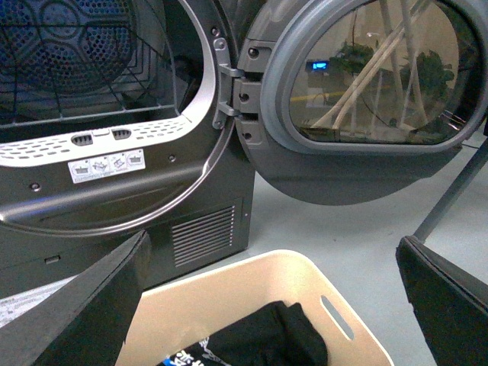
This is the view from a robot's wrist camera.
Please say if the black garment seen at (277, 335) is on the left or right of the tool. It's right for the black garment seen at (277, 335).
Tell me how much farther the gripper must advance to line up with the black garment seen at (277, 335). Still 7.7 inches.
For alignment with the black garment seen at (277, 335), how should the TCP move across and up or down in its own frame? Shift 1.5 inches to the right and 13.5 inches down.
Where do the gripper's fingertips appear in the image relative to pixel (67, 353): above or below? The gripper's fingertips appear above pixel (67, 353) in the image.
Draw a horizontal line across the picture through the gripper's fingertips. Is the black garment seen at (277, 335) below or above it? In the picture, the black garment seen at (277, 335) is below the gripper's fingertips.
